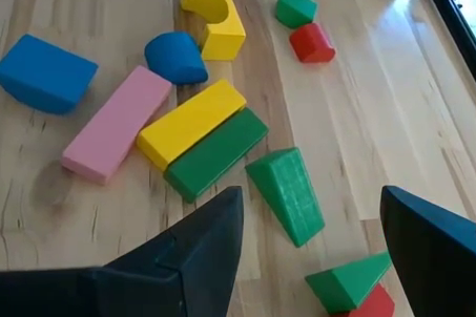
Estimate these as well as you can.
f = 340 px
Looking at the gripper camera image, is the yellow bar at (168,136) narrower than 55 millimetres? yes
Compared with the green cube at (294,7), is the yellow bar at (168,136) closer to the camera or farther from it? closer
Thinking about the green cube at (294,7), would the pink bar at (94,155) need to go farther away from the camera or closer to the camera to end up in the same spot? farther
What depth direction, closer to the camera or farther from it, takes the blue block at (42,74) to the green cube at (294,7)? farther
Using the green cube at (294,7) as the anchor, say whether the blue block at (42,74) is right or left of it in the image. left
